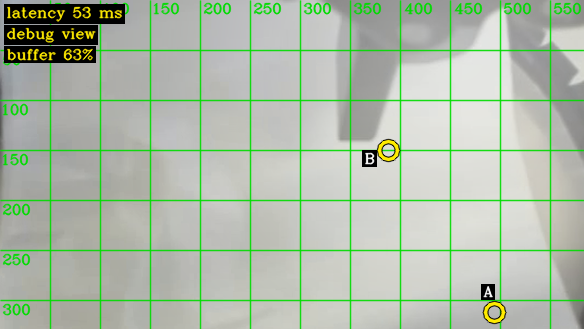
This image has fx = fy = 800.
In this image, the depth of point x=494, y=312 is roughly 169 millimetres.
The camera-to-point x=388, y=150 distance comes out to 191 millimetres.
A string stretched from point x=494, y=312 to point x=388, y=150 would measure 46 millimetres.
